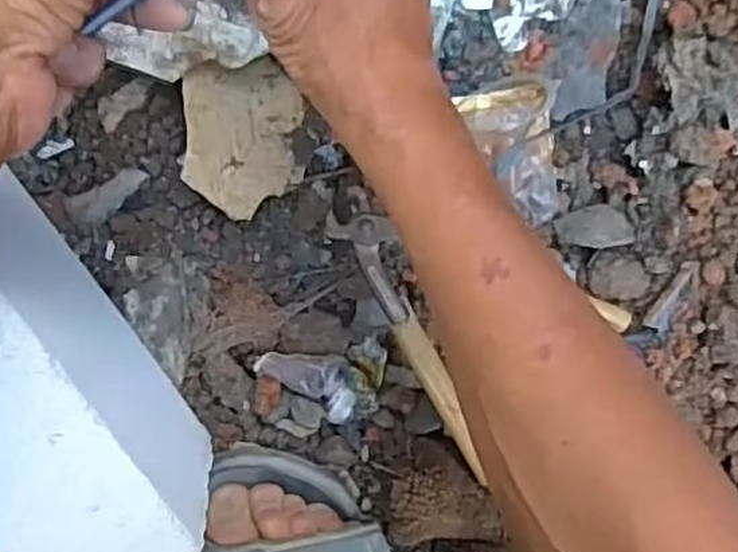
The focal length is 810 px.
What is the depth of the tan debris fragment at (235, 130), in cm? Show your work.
Edges: (244, 65), (244, 221)
True size ≈ 10.6 cm
Size in the image = 221 - 65 = 156 px
Depth = focal length · true size / size in the image = 810 · 10.6 / 156 = 55.0 cm
